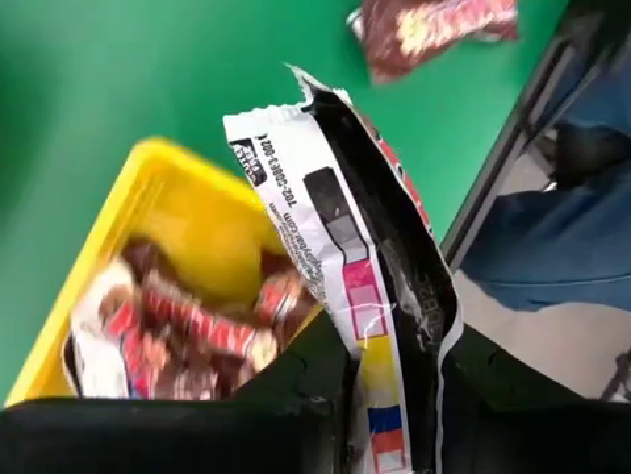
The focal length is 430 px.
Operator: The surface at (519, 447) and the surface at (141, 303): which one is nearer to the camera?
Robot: The surface at (519, 447)
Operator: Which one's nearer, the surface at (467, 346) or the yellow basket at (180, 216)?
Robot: The surface at (467, 346)
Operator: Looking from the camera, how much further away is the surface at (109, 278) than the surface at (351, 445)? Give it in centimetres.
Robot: 10 centimeters
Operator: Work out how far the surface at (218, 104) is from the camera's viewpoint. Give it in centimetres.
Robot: 20 centimeters
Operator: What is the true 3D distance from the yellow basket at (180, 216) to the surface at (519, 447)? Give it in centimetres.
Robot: 18 centimeters
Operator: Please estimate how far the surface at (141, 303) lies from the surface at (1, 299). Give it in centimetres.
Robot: 7 centimeters
